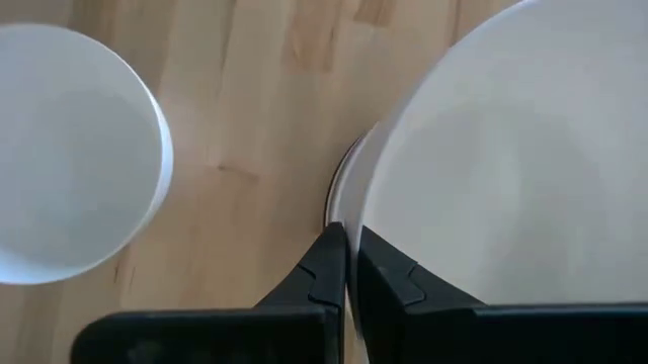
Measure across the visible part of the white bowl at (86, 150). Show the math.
True size ≈ 14.4 cm
Edge pixels: (86, 36), (86, 270)
Apparent size = 270 − 36 = 234 px
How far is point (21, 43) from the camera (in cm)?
20.4
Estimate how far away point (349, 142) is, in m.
0.273
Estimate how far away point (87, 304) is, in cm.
25.4
